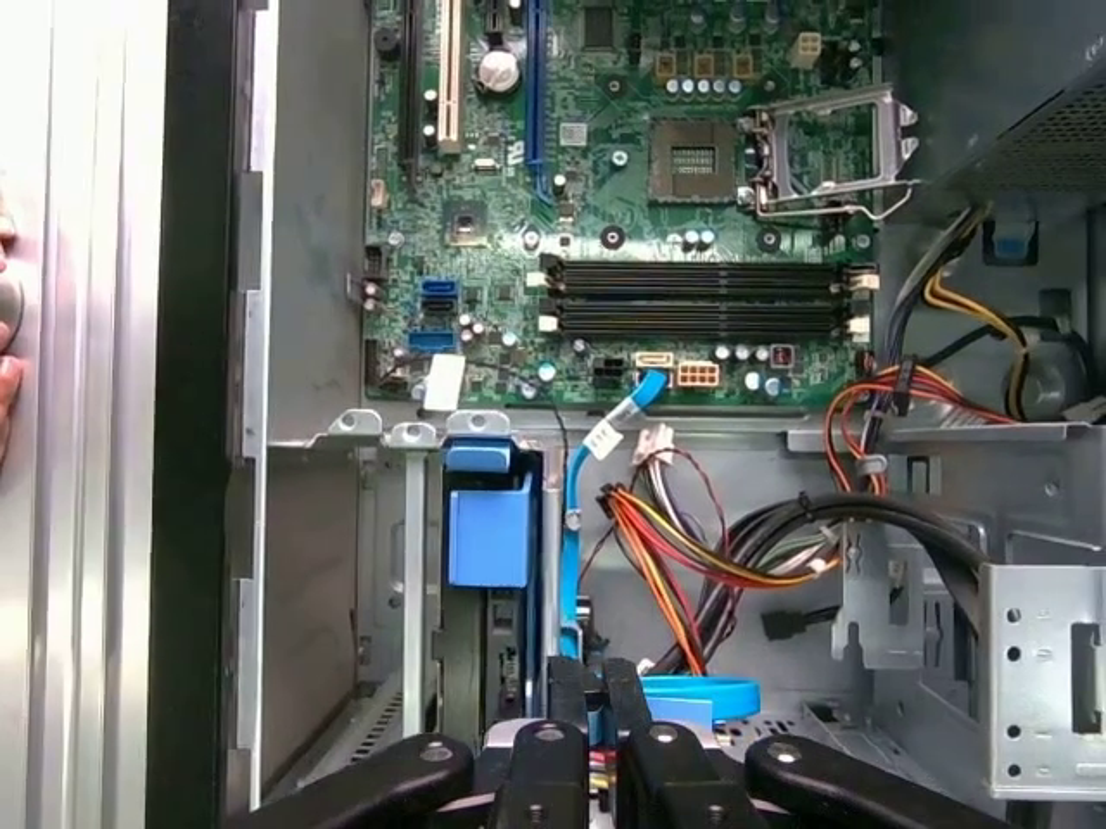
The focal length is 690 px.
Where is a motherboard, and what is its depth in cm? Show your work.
Pixel: (578, 228)
Opposite edges: (369, 195), (855, 206)
Apparent size = √((855 − 369)² + (206 − 195)²) = 486 px
Actual size ≈ 23.2 cm
Depth = focal length × actual size ÷ apparent size = 690 × 23.2 ÷ 486 = 32.9 cm
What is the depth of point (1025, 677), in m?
0.178
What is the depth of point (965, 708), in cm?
25.5
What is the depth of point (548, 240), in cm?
33.4
